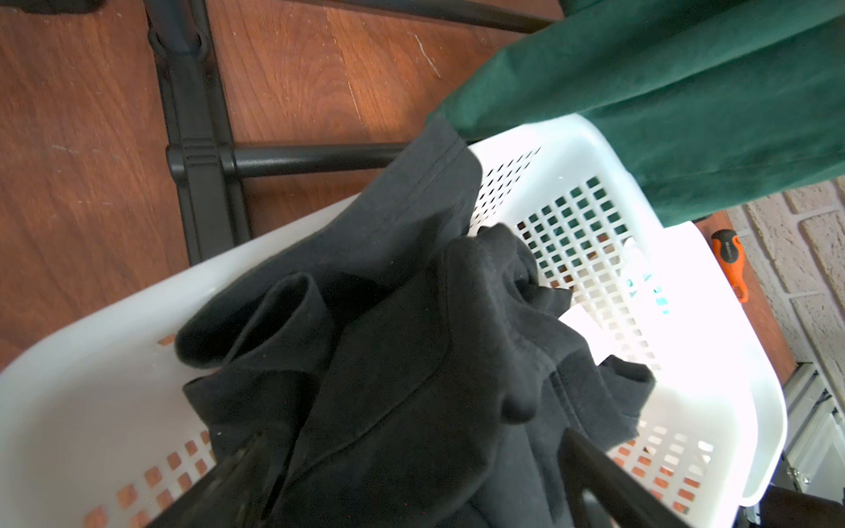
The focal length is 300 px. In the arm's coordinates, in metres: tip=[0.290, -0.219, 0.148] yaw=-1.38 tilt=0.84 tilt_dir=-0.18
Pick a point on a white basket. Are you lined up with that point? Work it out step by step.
White basket: pixel (107, 448)
Where the gripper would land if lowered vertically: (348, 401)
Gap right in the picture ≈ -0.099 m
Gap up in the picture ≈ -0.004 m
Picture right, in the arm's axes = (cos(yaw), sin(yaw)) = (cos(-1.38), sin(-1.38)) = (0.190, -0.982)
Picture up, in the arm's axes = (-sin(yaw), cos(yaw)) = (0.982, 0.190)
Move = gap right × picture right + gap up × picture up = -0.099 × (0.190, -0.982) + (-0.004) × (0.982, 0.190) = (-0.023, 0.096) m
Goal = tip + move = (0.290, -0.219) + (-0.023, 0.096) = (0.267, -0.123) m
Distance to move = √((-0.023)² + 0.096²) = 0.099 m
Lined up (within 0.02 m)? 0.099 ≥ 0.02, so no
